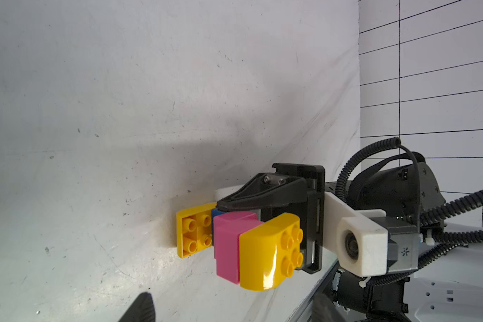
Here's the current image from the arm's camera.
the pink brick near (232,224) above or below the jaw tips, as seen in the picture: Above.
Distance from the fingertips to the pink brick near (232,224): 7.5 cm.
